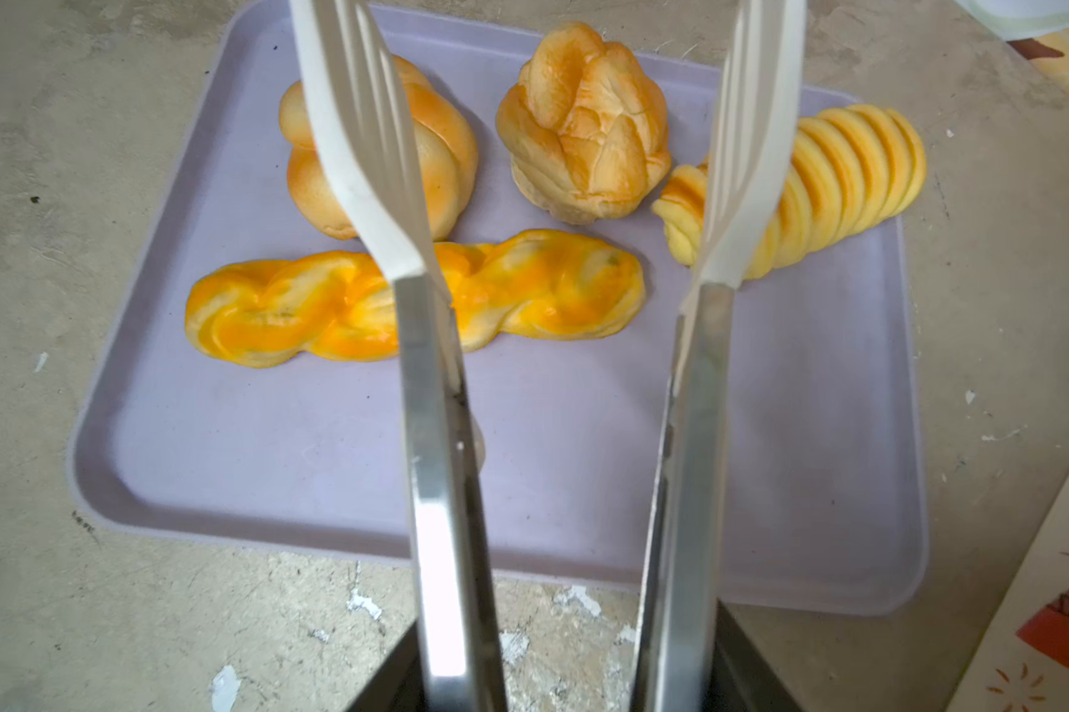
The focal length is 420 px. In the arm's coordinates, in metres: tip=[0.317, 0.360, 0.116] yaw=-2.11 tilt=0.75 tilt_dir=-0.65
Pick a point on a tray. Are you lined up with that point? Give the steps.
Tray: at (588, 474)
Going straight down, the gripper lands at: (549, 547)
Error right in the picture ≈ 0.018 m
Error up in the picture ≈ 0.030 m
Picture right, in the arm's axes = (cos(yaw), sin(yaw)) = (cos(-2.11), sin(-2.11)) = (-0.513, -0.858)
Picture up, in the arm's axes = (-sin(yaw), cos(yaw)) = (0.858, -0.513)
Move = error right × picture right + error up × picture up = 0.018 × (-0.513, -0.858) + 0.030 × (0.858, -0.513) = (0.017, -0.031) m
Goal = tip + move = (0.317, 0.360) + (0.017, -0.031) = (0.334, 0.329) m
Length of the move = √(0.017² + (-0.031)²) = 0.035 m
Lined up (within 0.02 m)? 0.035 ≥ 0.02, so no
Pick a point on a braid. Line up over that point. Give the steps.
Braid: at (545, 294)
Going straight down, the gripper lands at: (549, 547)
Error right in the picture ≈ -0.006 m
Error up in the picture ≈ 0.103 m
Picture right, in the arm's axes = (cos(yaw), sin(yaw)) = (cos(-2.11), sin(-2.11)) = (-0.513, -0.858)
Picture up, in the arm's axes = (-sin(yaw), cos(yaw)) = (0.858, -0.513)
Move = error right × picture right + error up × picture up = -0.006 × (-0.513, -0.858) + 0.103 × (0.858, -0.513) = (0.091, -0.048) m
Goal = tip + move = (0.317, 0.360) + (0.091, -0.048) = (0.408, 0.312) m
Length of the move = √(0.091² + (-0.048)²) = 0.103 m
Lined up before moving (within 0.02 m)? 0.103 ≥ 0.02, so no
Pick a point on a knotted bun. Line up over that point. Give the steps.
Knotted bun: at (452, 159)
Going straight down, the gripper lands at: (549, 547)
Error right in the picture ≈ -0.051 m
Error up in the picture ≈ 0.162 m
Picture right, in the arm's axes = (cos(yaw), sin(yaw)) = (cos(-2.11), sin(-2.11)) = (-0.513, -0.858)
Picture up, in the arm's axes = (-sin(yaw), cos(yaw)) = (0.858, -0.513)
Move = error right × picture right + error up × picture up = -0.051 × (-0.513, -0.858) + 0.162 × (0.858, -0.513) = (0.165, -0.039) m
Goal = tip + move = (0.317, 0.360) + (0.165, -0.039) = (0.482, 0.321) m
Length of the move = √(0.165² + (-0.039)²) = 0.170 m
Lined up before moving (within 0.02 m)? 0.170 ≥ 0.02, so no
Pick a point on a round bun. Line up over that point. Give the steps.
Round bun: at (583, 133)
Going straight down, the gripper lands at: (549, 547)
Error right in the picture ≈ 0.010 m
Error up in the picture ≈ 0.174 m
Picture right, in the arm's axes = (cos(yaw), sin(yaw)) = (cos(-2.11), sin(-2.11)) = (-0.513, -0.858)
Picture up, in the arm's axes = (-sin(yaw), cos(yaw)) = (0.858, -0.513)
Move = error right × picture right + error up × picture up = 0.010 × (-0.513, -0.858) + 0.174 × (0.858, -0.513) = (0.144, -0.098) m
Goal = tip + move = (0.317, 0.360) + (0.144, -0.098) = (0.461, 0.262) m
Length of the move = √(0.144² + (-0.098)²) = 0.174 m
Lined up before moving (within 0.02 m)? 0.174 ≥ 0.02, so no
